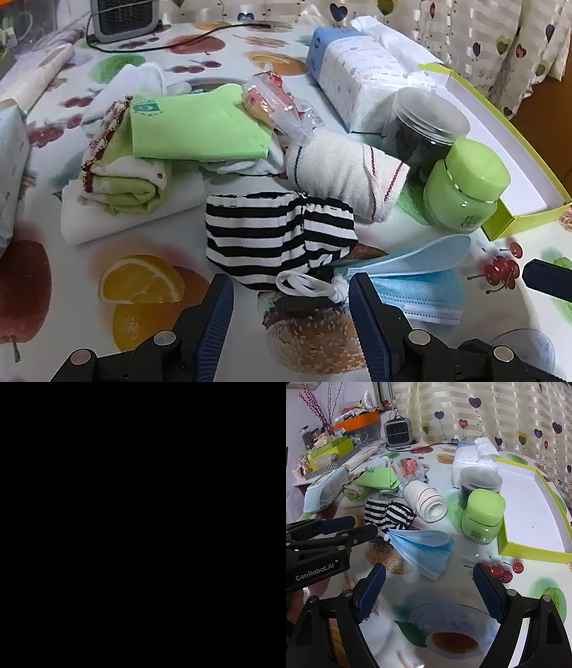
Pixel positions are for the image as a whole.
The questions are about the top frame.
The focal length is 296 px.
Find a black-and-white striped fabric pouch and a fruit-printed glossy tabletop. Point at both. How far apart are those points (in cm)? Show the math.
Black-and-white striped fabric pouch: pixel (278, 233), depth: about 15.4 cm
Fruit-printed glossy tabletop: pixel (51, 339), depth: about 11.6 cm
Gap in the image plane: about 14.7 cm
Depth gap = 15.4 - 11.6 = 3.8 cm
Straight-line distance = sqrt(gap in the image plane^2 + depth gap^2) = sqrt(14.7^2 + 3.8^2) = 15.2 cm
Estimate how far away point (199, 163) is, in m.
0.181
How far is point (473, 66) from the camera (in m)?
0.742
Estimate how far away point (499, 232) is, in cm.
19.8
